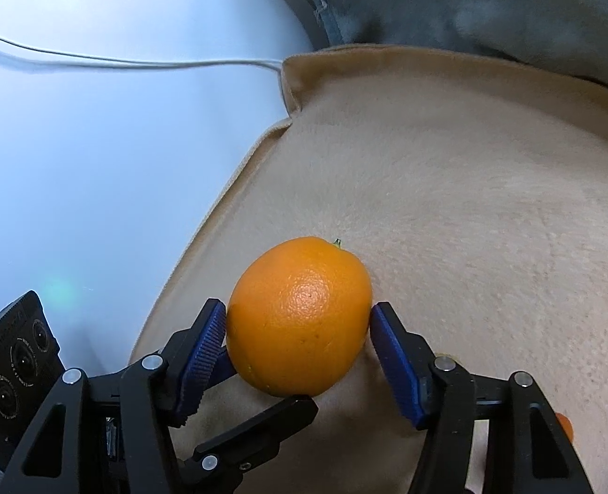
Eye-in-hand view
Of point 278,375 and point 249,77, nearest the camera position is point 278,375.
Straight-line distance, point 249,77 to point 278,375: 8 inches.
Depth-wise, of point 505,64 and point 183,255, the nearer is point 505,64.
In the depth comparison of point 185,146 and point 257,325, the closer one is point 257,325.
From the lens, point 86,161 is about 6 inches away.
